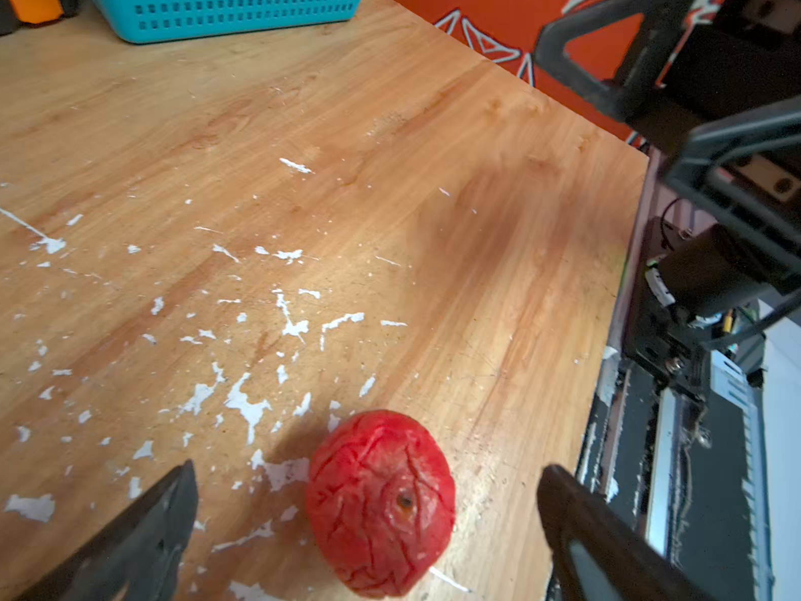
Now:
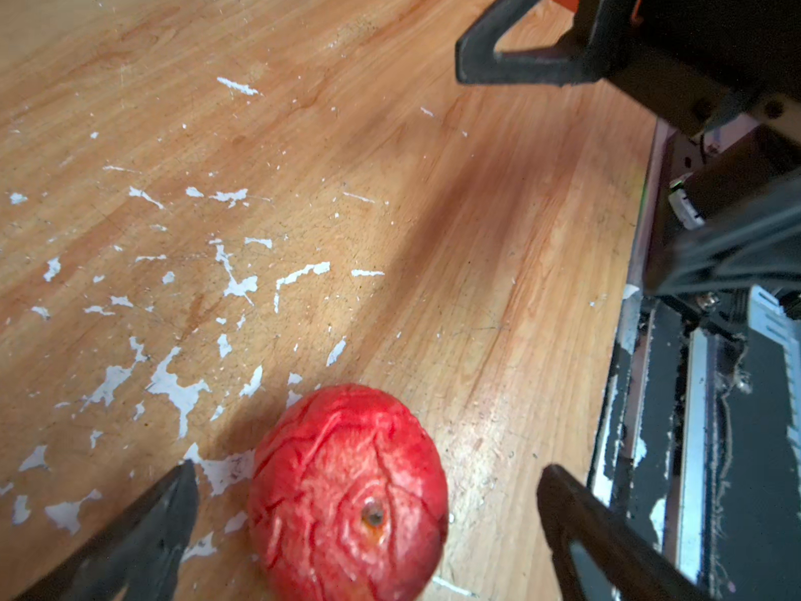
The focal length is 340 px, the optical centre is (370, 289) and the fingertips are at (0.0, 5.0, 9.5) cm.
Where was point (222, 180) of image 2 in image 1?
[283, 242]
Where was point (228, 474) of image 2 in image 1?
[283, 475]
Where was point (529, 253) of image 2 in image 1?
[524, 315]
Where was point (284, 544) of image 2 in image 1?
[344, 514]
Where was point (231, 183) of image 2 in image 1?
[289, 244]
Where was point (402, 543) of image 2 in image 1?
[424, 521]
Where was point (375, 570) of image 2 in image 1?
[406, 536]
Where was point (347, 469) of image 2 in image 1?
[388, 466]
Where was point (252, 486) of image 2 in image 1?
[317, 478]
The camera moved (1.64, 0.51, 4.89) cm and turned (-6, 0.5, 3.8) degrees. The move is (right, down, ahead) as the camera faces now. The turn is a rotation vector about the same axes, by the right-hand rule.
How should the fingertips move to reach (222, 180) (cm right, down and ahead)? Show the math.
Match in image 1: (283, 242)
Lens distortion: small
With the camera's turn undone = (283, 242) rotated by (6, -0.5, -3.8) degrees = (274, 211)
Shift in x = 274 - 222 = 52 px
Pixels from centre = 274 - 370 = -96 px
Depth = (focal length × move right - pixels from centre × move ahead) / shift = (340 × 1.64 - (-96) × 4.89) / 52 = (557.6 - (-469.44)) / 52 = 1027.04 / 52 = 19.8 cm
Right of the camera ≈ -8.6 cm
Down from the camera ≈ -5.9 cm
From the fingertips = (right, down, depth) - fingertips = (-8.6, -5.9, 19.8) - (0.0, 5.0, 9.5) = (-8.6, -10.9, 10.3) cm
Between the fingers? no
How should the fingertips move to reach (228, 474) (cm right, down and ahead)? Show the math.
Match in image 1: (283, 475)
Lens distortion: small
With the camera's turn undone = (283, 475) rotated by (6, -0.5, -3.8) degrees = (295, 437)
Shift in x = 295 - 228 = 67 px
Pixels from centre = 295 - 370 = -75 px
Depth = (focal length × move right - pixels from centre × move ahead) / shift = (340 × 1.64 - (-75) × 4.89) / 67 = (557.6 - (-366.75)) / 67 = 924.35 / 67 = 13.8 cm
Right of the camera ≈ -5.8 cm
Down from the camera ≈ 7.0 cm
From the fingertips = (right, down, depth) - fingertips = (-5.8, 7.0, 13.8) - (0.0, 5.0, 9.5) = (-5.8, 2.0, 4.3) cm
Between the fingers? no
